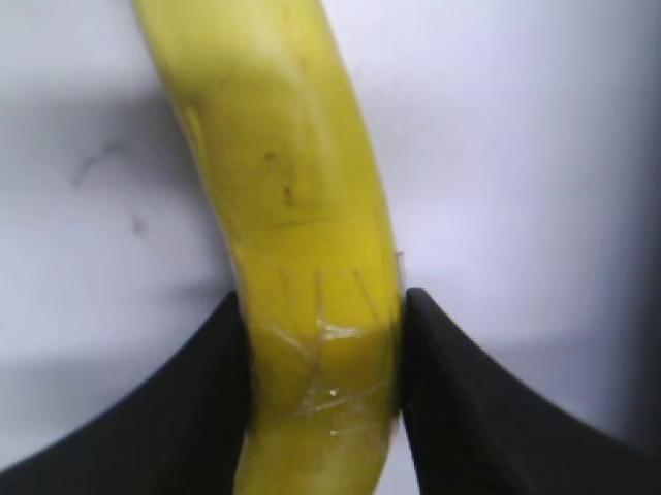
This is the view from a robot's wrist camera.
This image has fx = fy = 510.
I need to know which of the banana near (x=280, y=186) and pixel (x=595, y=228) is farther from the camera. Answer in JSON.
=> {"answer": "pixel (x=595, y=228)"}
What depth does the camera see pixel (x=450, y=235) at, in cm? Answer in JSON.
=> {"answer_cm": 12.4}
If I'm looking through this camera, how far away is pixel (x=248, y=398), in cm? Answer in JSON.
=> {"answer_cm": 11.1}
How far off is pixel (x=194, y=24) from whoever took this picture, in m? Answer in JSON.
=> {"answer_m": 0.076}
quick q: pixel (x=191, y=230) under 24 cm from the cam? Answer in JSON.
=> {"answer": true}
